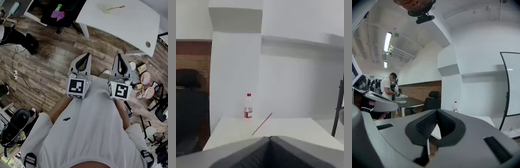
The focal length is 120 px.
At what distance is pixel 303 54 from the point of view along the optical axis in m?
1.128

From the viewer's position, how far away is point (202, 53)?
3.502 feet

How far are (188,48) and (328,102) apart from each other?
1612mm

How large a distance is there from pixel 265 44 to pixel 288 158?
3.591ft

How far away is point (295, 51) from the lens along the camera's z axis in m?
1.117

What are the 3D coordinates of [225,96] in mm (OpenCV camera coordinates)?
(-280, 103, 939)

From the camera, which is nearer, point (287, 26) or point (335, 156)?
point (335, 156)

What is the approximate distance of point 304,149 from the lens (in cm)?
7.9

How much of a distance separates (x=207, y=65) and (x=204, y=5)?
1.879ft

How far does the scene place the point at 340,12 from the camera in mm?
952

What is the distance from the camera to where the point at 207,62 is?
3.547 ft

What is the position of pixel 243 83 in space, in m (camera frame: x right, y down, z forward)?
(-0.131, -0.006, 0.938)

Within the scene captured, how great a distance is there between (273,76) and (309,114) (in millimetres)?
585

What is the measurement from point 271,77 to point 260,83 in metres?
0.118

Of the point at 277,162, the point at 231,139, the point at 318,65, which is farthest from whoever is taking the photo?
the point at 318,65

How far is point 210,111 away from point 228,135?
14.41 inches

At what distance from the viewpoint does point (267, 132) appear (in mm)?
753

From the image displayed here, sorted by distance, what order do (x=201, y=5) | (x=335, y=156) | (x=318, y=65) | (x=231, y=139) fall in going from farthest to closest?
1. (x=318, y=65)
2. (x=201, y=5)
3. (x=231, y=139)
4. (x=335, y=156)

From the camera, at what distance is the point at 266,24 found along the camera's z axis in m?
0.919

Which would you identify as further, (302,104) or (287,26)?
(302,104)

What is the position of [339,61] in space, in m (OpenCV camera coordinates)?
(0.905, -0.253, 1.172)

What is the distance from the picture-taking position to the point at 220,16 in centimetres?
77.1

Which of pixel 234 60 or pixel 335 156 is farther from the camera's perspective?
pixel 234 60
